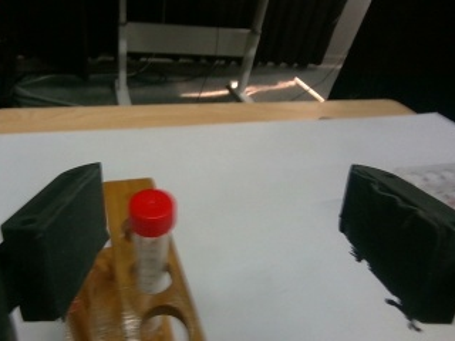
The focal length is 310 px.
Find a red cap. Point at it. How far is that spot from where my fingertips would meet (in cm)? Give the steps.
Where the fingertips would meet: pixel (221, 191), depth ≈ 11.4 cm
Red cap: pixel (151, 202), depth ≈ 13.5 cm
Ahead = object depth - fingertip depth = 13.5 - 11.4 = 2.1 cm
Right of the fingertips ≈ -2.8 cm
Down from the fingertips ≈ 0.6 cm
Straight-line distance = sqrt(ahead^2 + right^2 + down^2) = sqrt(2.1^2 + (-2.8)^2 + 0.6^2) = 3.6 cm
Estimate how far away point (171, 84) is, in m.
1.97
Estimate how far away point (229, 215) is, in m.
0.32
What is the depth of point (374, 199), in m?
0.08
